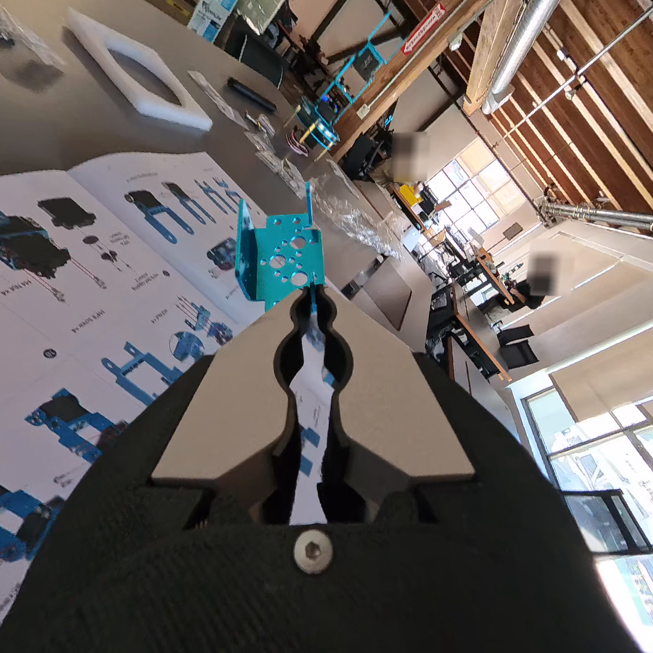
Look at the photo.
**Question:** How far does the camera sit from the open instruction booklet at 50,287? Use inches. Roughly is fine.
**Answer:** Estimated at 7 in.

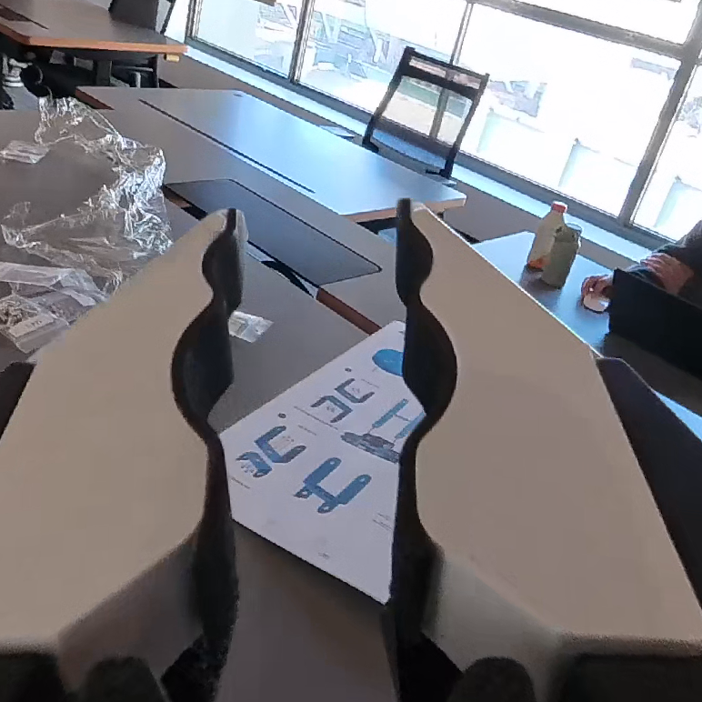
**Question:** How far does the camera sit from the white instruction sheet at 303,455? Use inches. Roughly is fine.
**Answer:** Estimated at 18 in.

